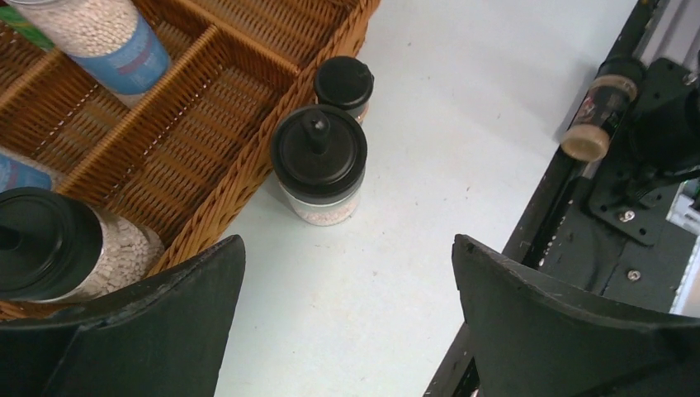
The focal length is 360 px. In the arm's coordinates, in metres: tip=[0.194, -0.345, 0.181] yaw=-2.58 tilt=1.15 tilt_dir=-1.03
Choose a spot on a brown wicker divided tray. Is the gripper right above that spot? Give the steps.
Brown wicker divided tray: at (163, 161)
Where the gripper would land: (340, 270)
Gap right in the image ≈ -0.163 m
Gap up in the image ≈ 0.096 m
Image right, in the arm's axes = (cos(yaw), sin(yaw)) = (cos(-2.58), sin(-2.58)) = (-0.846, -0.533)
Image up, in the arm's axes = (-sin(yaw), cos(yaw)) = (0.533, -0.846)
Move = gap right × image right + gap up × image up = -0.163 × (-0.846, -0.533) + 0.096 × (0.533, -0.846) = (0.189, 0.006) m
New position = tip + move = (0.194, -0.345) + (0.189, 0.006) = (0.383, -0.339) m
Distance to move = √(0.189² + 0.006²) = 0.189 m
Lined up (within 0.02 m)? 0.189 ≥ 0.02, so no
